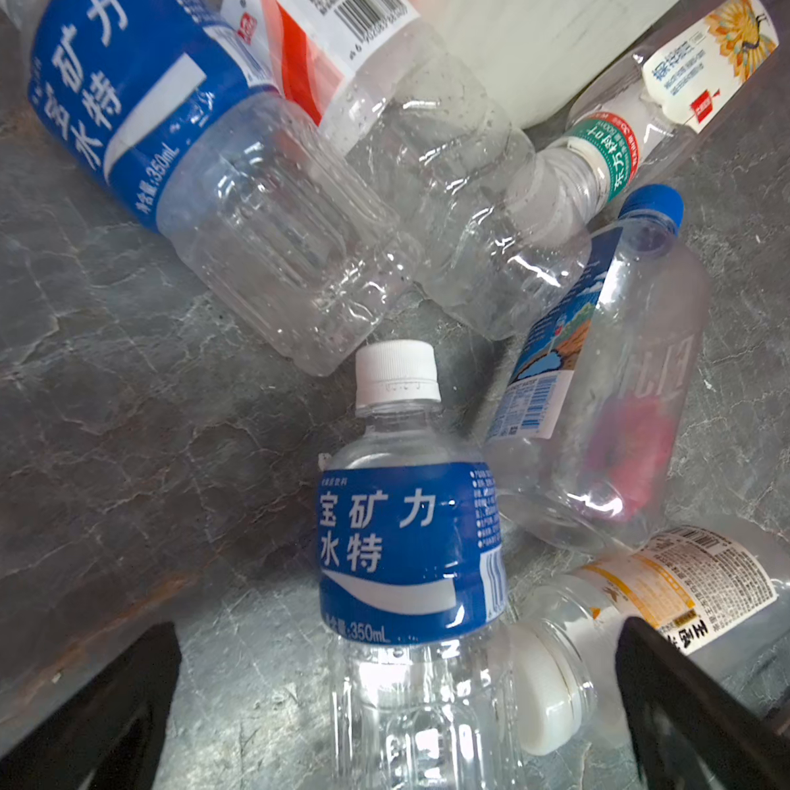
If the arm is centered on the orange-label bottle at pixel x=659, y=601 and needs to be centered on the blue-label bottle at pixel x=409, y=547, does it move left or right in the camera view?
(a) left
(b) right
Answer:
(a) left
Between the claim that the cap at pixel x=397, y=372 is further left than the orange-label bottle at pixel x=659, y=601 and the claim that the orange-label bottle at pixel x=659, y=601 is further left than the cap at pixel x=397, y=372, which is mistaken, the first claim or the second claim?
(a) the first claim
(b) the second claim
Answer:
(b) the second claim
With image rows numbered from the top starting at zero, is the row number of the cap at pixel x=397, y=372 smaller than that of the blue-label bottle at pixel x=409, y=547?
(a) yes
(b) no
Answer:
(a) yes
